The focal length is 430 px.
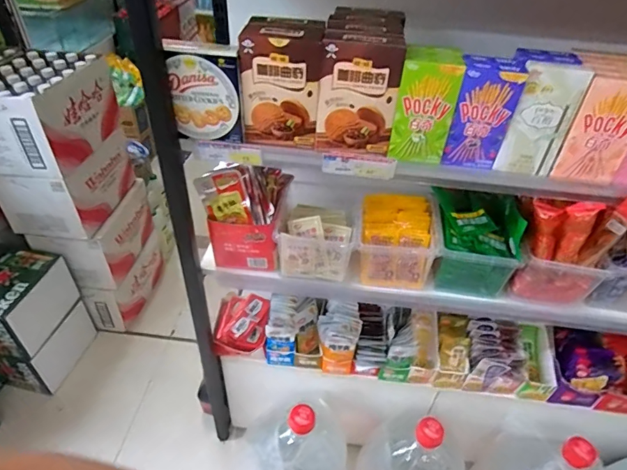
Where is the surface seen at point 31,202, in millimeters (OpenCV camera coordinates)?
(-834, -96, 1258)

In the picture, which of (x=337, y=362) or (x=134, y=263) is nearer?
(x=337, y=362)

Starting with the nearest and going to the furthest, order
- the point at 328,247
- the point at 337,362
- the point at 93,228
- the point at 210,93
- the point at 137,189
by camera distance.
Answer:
1. the point at 210,93
2. the point at 328,247
3. the point at 337,362
4. the point at 93,228
5. the point at 137,189

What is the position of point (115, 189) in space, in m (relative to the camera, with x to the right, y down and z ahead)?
(-0.679, -0.156, 1.458)

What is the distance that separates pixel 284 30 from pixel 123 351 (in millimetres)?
1349

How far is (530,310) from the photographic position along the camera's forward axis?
892 millimetres

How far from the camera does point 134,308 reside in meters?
1.627

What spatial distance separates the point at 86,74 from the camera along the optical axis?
4.025 ft

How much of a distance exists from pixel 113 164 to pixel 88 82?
0.910ft

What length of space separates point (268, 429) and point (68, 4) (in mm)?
2268

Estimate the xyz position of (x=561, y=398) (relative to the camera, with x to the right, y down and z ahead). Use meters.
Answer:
(0.589, 0.388, 1.007)

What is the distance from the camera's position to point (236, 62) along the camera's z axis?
0.601 m

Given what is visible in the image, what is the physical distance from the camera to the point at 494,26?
2.923 feet

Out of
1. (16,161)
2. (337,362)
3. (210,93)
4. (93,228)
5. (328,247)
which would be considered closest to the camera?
(210,93)

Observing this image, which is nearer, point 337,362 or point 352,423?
point 337,362

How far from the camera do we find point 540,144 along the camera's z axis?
2.070 feet

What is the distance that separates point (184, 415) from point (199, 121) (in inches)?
43.95

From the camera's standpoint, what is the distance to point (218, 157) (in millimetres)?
698

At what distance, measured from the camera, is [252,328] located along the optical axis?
42.26 inches

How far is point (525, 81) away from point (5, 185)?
4.373ft

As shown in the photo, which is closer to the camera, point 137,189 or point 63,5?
point 137,189

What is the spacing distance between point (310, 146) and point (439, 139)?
198 mm

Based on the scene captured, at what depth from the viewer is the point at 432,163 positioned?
0.668 meters
